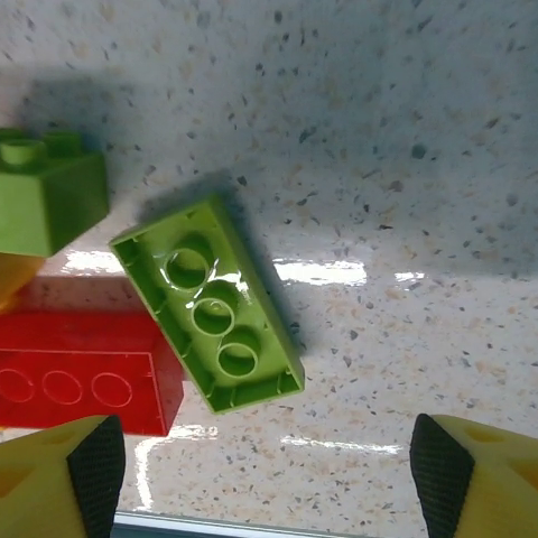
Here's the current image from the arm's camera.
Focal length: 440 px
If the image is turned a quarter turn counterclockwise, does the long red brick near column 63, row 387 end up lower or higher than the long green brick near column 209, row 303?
lower
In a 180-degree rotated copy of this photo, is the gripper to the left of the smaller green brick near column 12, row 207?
yes
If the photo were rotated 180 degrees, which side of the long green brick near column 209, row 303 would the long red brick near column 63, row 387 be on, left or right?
right
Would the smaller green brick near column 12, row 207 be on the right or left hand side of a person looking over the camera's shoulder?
left
